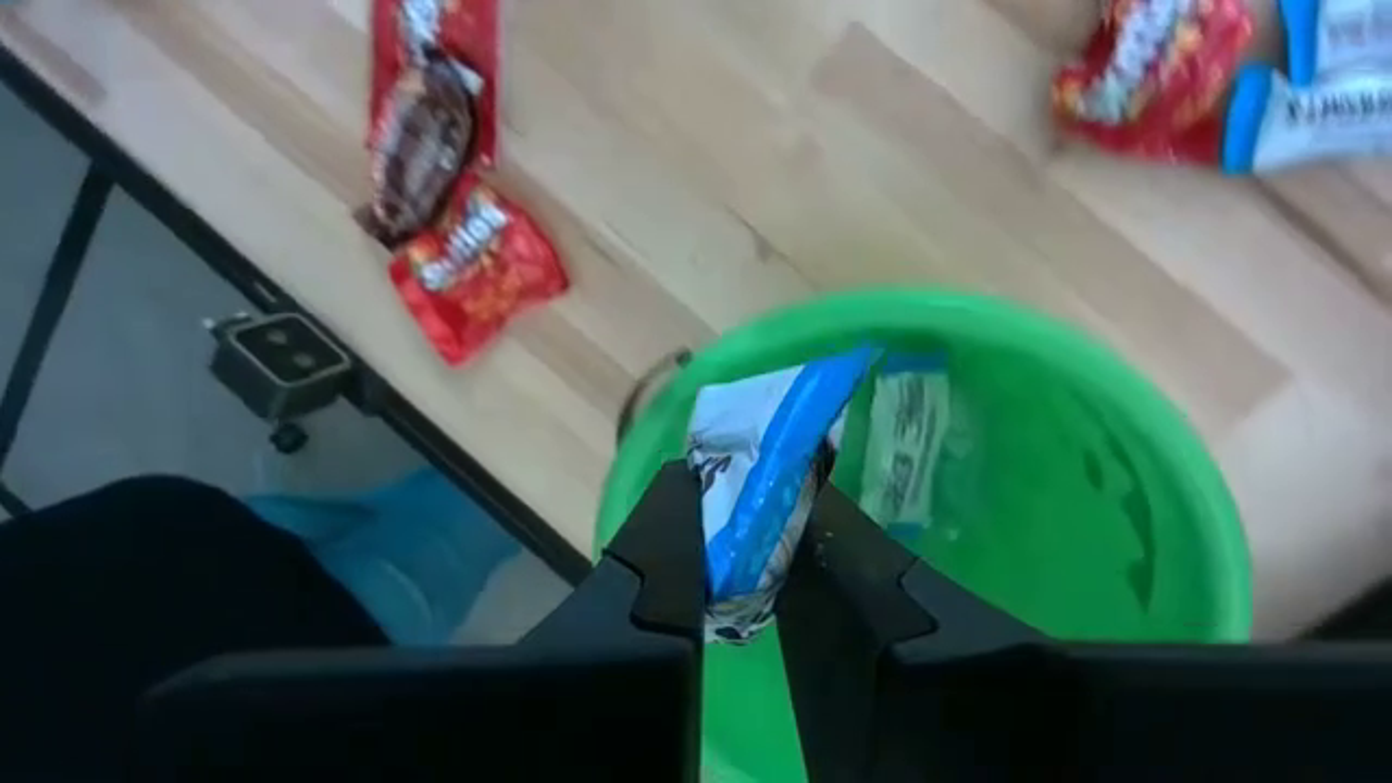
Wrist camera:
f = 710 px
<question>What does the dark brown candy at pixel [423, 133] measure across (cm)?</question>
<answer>4.0 cm.</answer>
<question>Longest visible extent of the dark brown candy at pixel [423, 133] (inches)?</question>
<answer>3.5 in.</answer>
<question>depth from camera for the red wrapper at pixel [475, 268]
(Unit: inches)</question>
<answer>13.0 in.</answer>
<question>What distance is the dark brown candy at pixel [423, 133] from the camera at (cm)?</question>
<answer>31.7 cm.</answer>
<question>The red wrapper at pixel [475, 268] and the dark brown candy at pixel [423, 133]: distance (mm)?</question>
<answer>63 mm.</answer>
